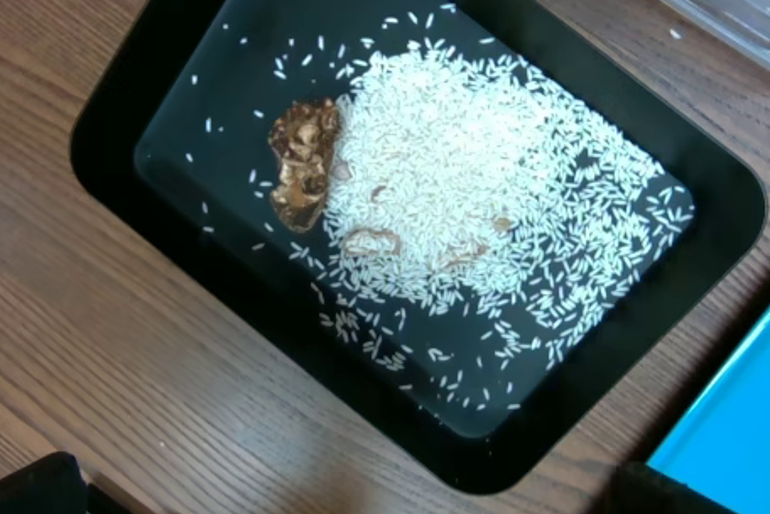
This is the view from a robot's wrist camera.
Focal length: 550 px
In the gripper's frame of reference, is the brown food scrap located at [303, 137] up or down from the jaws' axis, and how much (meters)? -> Up: 0.024 m.
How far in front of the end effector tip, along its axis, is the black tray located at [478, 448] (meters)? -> Approx. 0.152 m.
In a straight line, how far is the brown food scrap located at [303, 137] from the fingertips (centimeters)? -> Approx. 19.1 cm.
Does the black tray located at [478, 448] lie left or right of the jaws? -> Right.
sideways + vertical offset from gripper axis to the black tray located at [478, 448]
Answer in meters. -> Right: 0.069 m, then down: 0.129 m.
